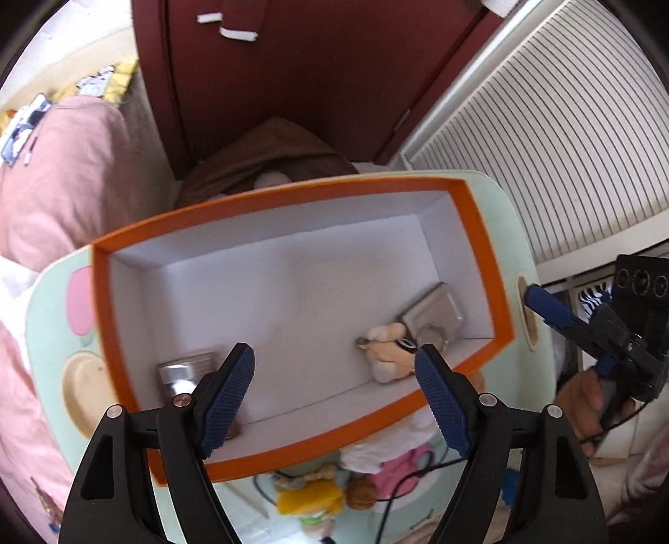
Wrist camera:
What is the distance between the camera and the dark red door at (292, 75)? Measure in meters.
0.470 m or so.
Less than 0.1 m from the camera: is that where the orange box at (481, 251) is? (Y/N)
N
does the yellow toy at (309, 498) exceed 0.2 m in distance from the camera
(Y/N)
N
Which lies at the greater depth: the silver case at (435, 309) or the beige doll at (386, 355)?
The silver case, by depth.
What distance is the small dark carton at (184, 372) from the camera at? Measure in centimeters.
It's about 12.7 cm away.
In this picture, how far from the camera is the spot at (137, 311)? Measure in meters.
About 0.123 m.
